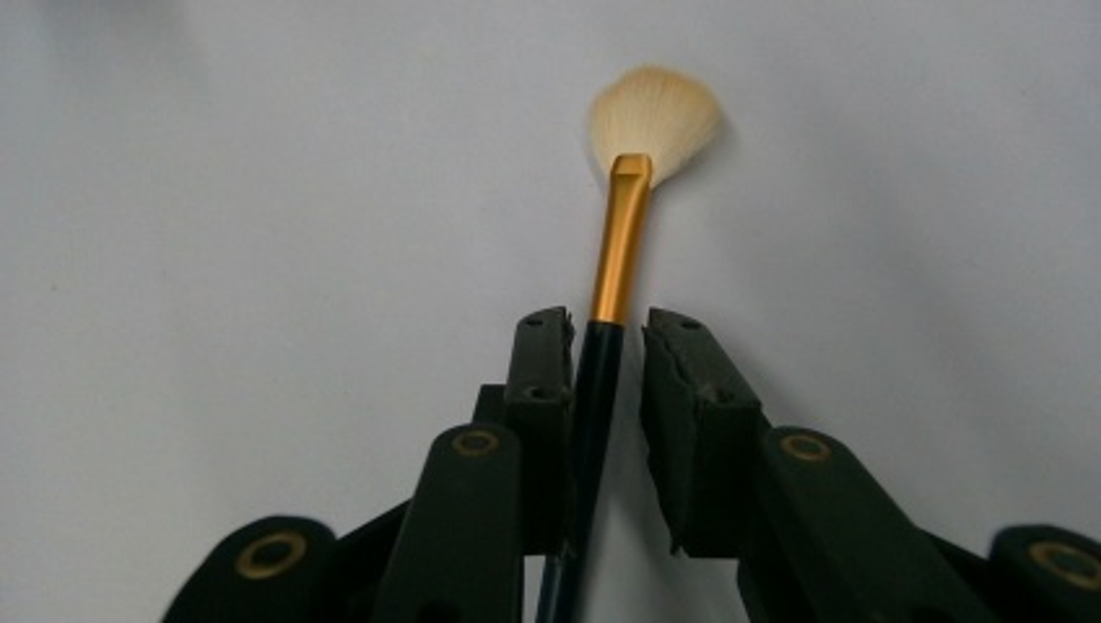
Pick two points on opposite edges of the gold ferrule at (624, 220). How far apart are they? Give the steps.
Real span ≈ 3.4 cm
Opposite edges: (611, 320), (634, 155)
Apparent span = √((634 − 611)² + (320 − 155)²) = 167 px
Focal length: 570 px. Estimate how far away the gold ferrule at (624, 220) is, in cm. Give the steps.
Depth = focal length × real span / apparent span = 570 × 3.4 / 167 = 11.6 cm
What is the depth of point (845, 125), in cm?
11.2
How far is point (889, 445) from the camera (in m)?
0.099
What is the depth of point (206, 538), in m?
0.118
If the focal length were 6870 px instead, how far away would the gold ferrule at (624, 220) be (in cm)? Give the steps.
Depth = focal length × real span / apparent span = 6870 × 3.4 / 167 = 139.9 cm
